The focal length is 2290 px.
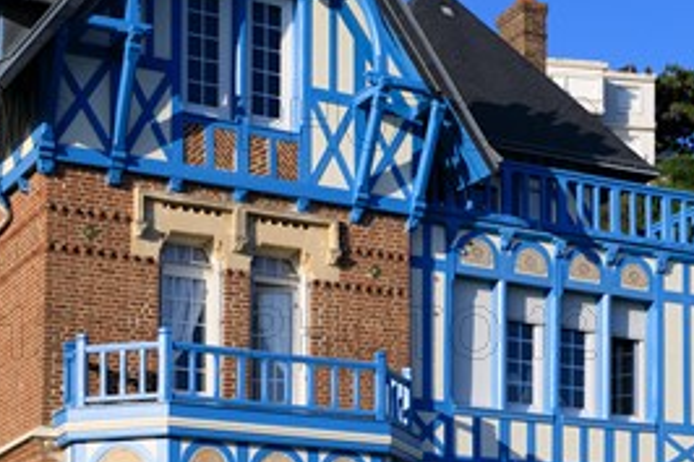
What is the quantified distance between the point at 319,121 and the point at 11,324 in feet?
13.8

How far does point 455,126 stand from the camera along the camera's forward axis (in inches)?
1073

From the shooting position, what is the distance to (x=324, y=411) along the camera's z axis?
2446 centimetres

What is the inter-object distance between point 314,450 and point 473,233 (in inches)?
189

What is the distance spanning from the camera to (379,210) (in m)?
26.9

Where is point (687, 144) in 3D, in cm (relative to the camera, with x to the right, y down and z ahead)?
(983, -249, 6559)

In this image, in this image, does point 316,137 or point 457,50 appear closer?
point 316,137

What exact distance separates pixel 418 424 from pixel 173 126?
15.4 feet

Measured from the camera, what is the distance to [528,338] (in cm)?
2850

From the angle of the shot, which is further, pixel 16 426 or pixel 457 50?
pixel 457 50

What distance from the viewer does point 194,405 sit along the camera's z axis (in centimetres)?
2351

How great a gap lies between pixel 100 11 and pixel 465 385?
6.54 m

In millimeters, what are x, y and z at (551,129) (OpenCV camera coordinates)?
(2718, -1352, 30276)

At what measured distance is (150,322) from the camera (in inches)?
998

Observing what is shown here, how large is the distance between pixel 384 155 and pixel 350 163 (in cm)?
51

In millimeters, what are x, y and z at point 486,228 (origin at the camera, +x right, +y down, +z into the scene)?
(1718, -32, 28138)

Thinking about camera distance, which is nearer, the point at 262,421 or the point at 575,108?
the point at 262,421

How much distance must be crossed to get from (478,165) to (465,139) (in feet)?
1.14

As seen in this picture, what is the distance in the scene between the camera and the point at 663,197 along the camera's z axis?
29.5m

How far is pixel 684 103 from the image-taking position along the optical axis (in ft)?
214

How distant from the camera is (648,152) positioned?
194 feet
